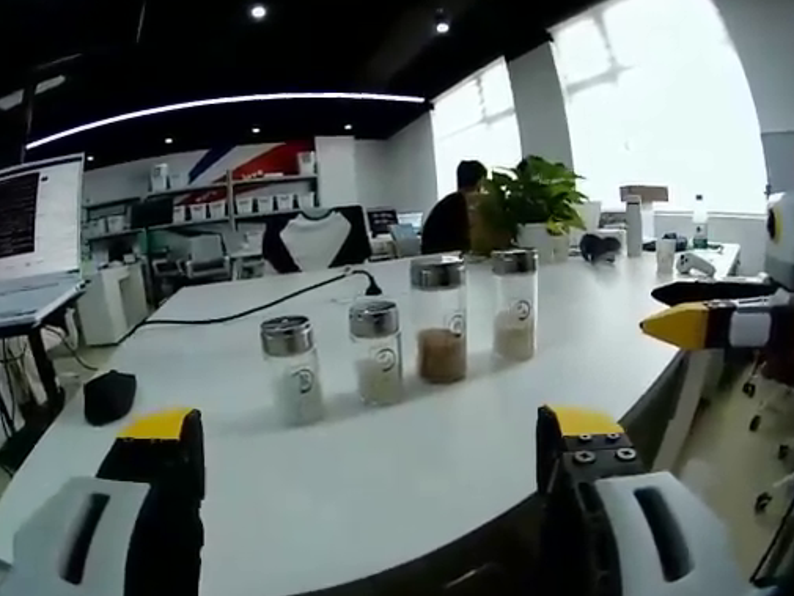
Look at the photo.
Does the potted plant miss out on being the less distant of it and the seasoning bottle at pixel [436, 277] from the lens?
=> yes
Would the potted plant sit on the right once the photo is rotated through 180 degrees?
=> no
Which way should I push the light strip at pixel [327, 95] to get it closer to the potted plant: left or right, from the camera's view?
=> right
